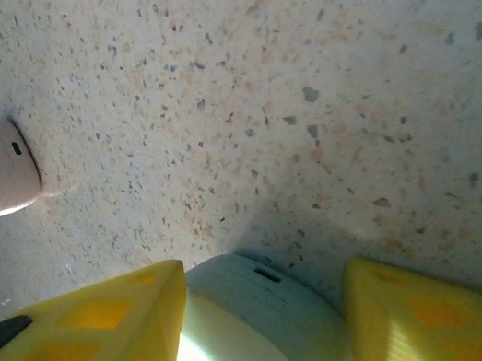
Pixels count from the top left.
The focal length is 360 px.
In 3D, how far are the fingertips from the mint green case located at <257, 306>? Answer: 0.007 meters.
